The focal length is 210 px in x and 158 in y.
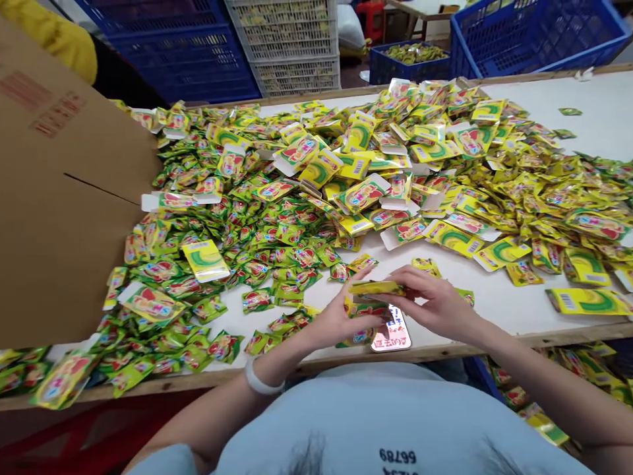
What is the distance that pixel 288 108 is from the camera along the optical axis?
0.821 m

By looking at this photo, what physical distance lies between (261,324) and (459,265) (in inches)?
16.80

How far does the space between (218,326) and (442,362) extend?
471 millimetres

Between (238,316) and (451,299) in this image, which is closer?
(451,299)

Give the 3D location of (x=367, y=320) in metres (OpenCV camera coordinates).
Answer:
(0.061, 0.128, 0.242)

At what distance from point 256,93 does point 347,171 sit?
158.3 centimetres

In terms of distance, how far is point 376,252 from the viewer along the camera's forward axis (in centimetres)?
45.4

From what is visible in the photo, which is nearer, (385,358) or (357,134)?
(385,358)

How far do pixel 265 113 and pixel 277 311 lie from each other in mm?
916

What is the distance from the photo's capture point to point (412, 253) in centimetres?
43.8

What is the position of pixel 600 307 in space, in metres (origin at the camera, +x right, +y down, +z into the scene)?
(0.502, 0.164, 0.315)

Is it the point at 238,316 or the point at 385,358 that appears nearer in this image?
the point at 385,358

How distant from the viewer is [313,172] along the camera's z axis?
44.2 cm

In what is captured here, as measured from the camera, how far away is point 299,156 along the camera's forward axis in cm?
45.6

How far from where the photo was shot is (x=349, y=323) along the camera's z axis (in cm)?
24.3

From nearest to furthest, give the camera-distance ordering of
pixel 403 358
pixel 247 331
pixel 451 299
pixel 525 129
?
pixel 451 299, pixel 403 358, pixel 247 331, pixel 525 129

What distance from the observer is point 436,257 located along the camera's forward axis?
427 millimetres

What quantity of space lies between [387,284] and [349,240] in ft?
0.760

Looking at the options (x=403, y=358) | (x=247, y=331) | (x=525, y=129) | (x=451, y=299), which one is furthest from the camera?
(x=525, y=129)

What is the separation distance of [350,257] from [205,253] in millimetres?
305

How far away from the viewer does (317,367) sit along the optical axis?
1.114ft

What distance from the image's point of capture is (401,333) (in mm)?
352

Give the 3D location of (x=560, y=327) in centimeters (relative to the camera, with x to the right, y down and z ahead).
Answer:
(44.9, 22.1, 33.8)
